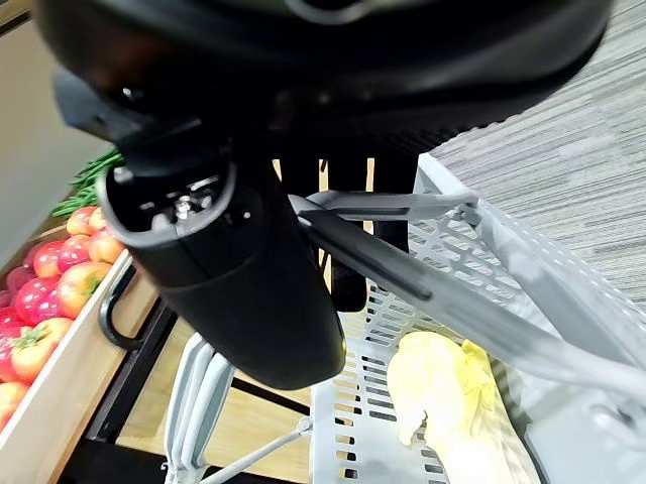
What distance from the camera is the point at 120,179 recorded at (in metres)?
0.056

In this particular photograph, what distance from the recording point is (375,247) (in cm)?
7.9

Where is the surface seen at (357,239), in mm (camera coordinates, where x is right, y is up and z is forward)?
(9, 3, 79)

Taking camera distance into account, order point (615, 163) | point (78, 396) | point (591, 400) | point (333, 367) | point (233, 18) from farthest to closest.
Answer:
1. point (615, 163)
2. point (78, 396)
3. point (591, 400)
4. point (333, 367)
5. point (233, 18)

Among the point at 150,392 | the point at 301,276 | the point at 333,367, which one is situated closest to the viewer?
the point at 301,276

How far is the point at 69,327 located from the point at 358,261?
1.331ft

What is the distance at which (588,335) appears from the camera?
0.123 m

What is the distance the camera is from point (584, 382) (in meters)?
0.083

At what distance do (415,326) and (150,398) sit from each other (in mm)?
335

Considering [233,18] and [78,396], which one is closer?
[233,18]

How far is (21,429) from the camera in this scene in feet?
0.916

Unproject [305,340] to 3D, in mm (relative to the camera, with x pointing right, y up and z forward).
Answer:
(-4, -21, 71)

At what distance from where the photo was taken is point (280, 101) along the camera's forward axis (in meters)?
0.049

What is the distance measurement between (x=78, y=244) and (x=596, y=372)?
55.3 cm

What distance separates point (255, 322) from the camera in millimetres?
62

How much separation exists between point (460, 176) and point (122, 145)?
103.9 centimetres

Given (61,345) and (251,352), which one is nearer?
(251,352)

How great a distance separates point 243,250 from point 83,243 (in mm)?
508

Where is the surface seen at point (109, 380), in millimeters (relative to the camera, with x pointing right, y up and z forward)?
(-242, -149, 348)

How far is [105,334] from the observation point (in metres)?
0.350

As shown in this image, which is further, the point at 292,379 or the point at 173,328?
the point at 173,328

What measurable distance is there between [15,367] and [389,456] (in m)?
0.394

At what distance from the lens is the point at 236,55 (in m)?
0.041
